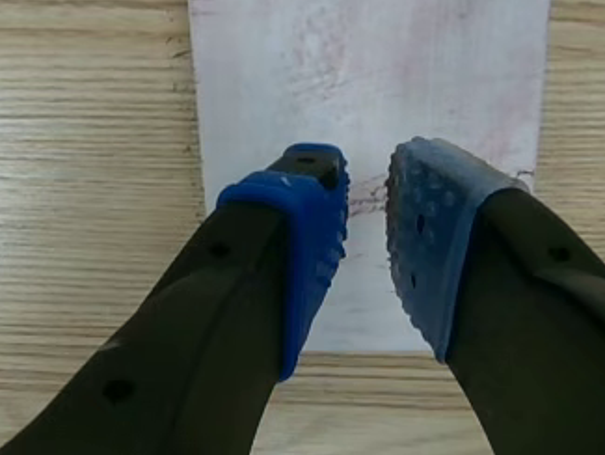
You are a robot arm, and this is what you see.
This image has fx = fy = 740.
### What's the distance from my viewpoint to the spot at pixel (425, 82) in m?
about 0.118 m

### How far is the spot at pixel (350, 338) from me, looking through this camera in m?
about 0.143 m

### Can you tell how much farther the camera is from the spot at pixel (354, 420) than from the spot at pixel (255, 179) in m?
about 0.047 m

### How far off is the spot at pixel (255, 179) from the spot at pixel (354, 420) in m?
about 0.072 m

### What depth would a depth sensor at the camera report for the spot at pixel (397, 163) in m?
about 0.126 m

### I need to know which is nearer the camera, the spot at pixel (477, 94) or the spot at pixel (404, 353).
the spot at pixel (477, 94)

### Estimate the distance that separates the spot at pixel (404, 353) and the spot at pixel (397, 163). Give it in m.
about 0.051 m

